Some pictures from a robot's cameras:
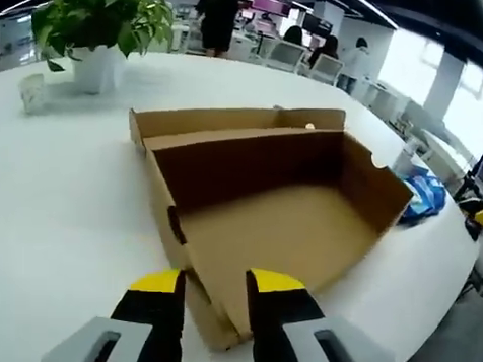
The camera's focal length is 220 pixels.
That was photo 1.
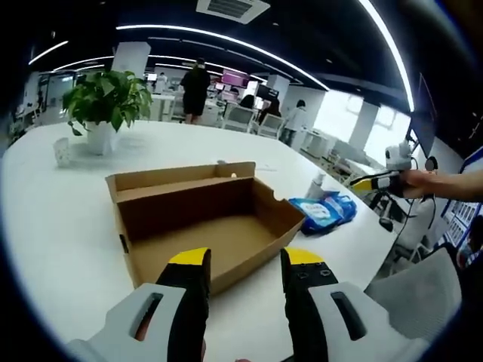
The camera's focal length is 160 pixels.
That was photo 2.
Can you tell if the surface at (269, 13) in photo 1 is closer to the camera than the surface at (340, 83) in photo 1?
yes
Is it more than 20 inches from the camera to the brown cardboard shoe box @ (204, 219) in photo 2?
no
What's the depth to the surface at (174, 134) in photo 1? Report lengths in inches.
12.7 inches
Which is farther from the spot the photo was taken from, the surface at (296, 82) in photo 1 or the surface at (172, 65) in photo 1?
the surface at (296, 82) in photo 1
